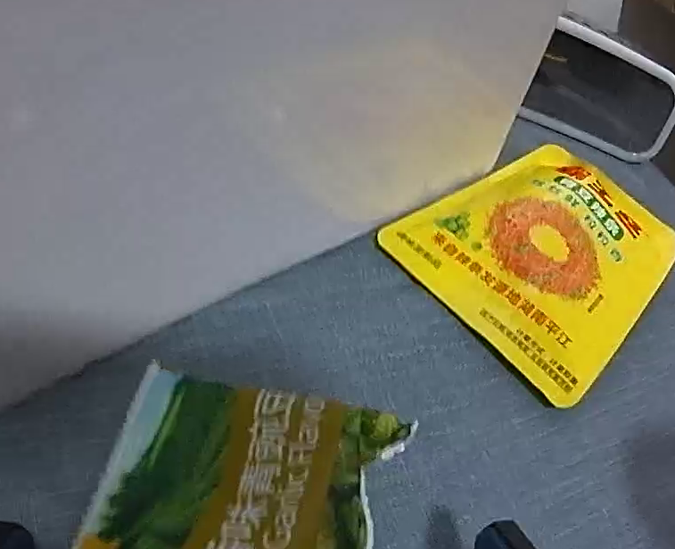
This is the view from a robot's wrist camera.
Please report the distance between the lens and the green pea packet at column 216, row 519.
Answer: 0.096 metres
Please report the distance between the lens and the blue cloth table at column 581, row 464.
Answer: 0.149 metres
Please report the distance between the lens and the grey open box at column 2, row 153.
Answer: 0.077 metres
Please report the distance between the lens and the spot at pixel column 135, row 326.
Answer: 0.136 metres
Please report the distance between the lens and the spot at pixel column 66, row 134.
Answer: 0.085 metres
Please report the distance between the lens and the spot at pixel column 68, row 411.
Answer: 0.123 metres
